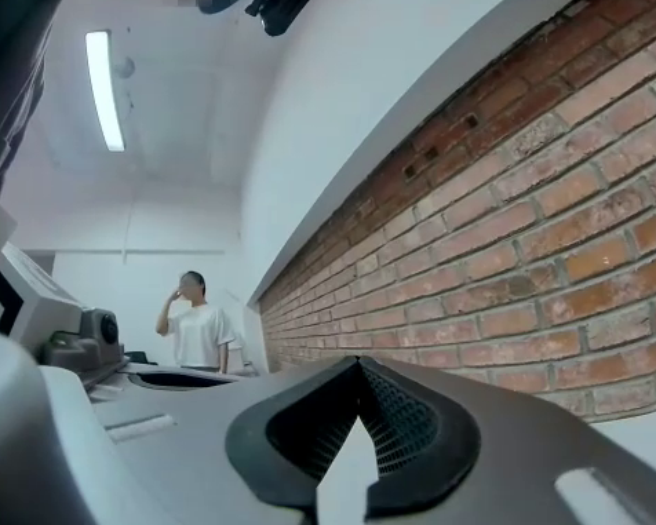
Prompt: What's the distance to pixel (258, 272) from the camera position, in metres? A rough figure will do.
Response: 1.5 m

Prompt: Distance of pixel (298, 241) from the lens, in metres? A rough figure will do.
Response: 1.0 m

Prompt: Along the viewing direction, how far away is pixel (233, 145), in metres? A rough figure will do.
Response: 2.2 m

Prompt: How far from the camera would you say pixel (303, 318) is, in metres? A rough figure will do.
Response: 1.2 m

